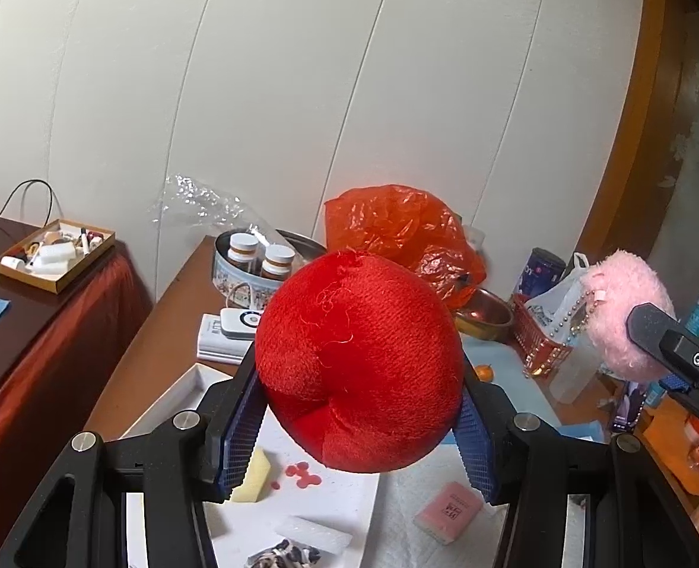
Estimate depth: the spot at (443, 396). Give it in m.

0.081 m

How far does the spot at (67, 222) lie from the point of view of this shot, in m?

0.773 m

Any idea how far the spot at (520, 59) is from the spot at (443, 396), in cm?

96.0 cm

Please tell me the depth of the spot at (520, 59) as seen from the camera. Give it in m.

0.719 m

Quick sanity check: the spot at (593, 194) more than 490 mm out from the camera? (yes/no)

yes

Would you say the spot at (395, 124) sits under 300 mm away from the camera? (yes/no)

no

